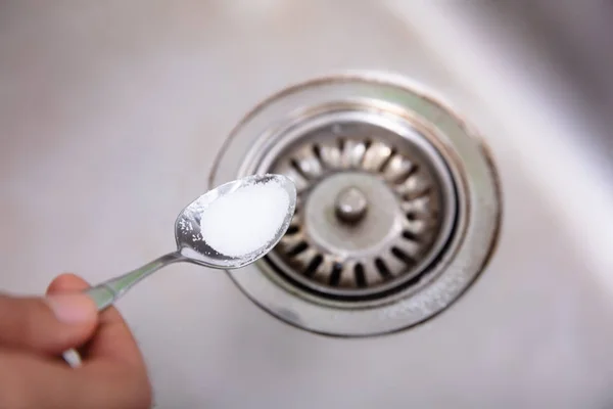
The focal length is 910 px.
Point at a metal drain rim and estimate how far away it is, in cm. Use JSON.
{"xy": [455, 262], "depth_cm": 34.2}
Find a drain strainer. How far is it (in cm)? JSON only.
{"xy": [367, 203], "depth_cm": 37.3}
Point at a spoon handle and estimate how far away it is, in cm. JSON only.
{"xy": [120, 289], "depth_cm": 27.4}
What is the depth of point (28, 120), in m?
0.38
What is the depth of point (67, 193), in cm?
36.5
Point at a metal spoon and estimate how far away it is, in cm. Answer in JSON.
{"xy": [193, 246], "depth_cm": 31.7}
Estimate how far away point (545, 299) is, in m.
0.34
